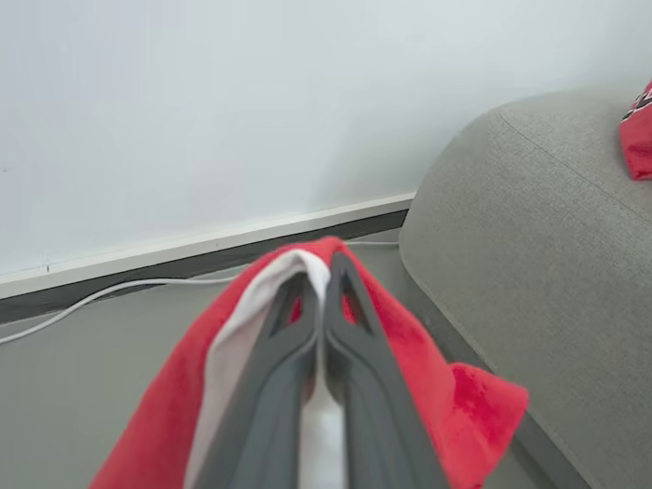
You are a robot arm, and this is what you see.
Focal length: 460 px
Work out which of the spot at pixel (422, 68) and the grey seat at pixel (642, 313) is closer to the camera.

The grey seat at pixel (642, 313)

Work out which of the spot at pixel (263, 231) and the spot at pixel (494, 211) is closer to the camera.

The spot at pixel (494, 211)

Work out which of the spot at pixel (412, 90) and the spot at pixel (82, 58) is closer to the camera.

The spot at pixel (82, 58)

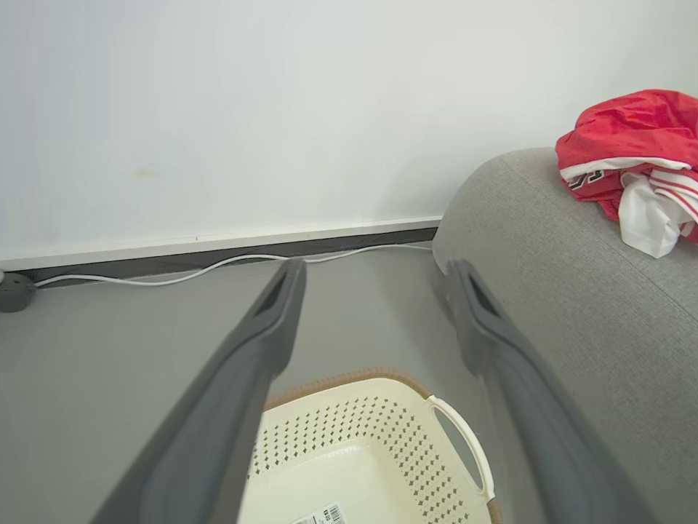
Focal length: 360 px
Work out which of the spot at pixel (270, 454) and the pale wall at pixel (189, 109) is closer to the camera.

The spot at pixel (270, 454)

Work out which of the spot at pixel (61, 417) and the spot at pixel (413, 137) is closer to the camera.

The spot at pixel (61, 417)

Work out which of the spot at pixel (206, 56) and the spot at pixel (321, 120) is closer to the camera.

The spot at pixel (206, 56)

